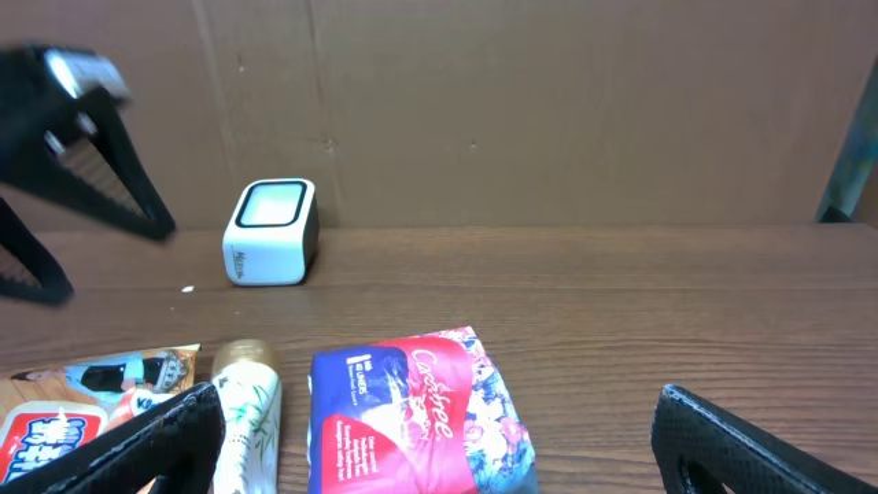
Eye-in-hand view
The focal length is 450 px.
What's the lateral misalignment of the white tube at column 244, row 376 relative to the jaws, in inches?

Left 5.0 inches.

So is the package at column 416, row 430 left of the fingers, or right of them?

Left.

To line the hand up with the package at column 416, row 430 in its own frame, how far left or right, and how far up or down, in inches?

Left 0.4 inches and down 4.8 inches.

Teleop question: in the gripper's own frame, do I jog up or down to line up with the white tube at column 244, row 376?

Down.

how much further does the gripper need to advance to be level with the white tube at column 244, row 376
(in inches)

Around 6.3 inches.

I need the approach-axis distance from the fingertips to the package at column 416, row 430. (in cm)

Around 10.7 centimetres.

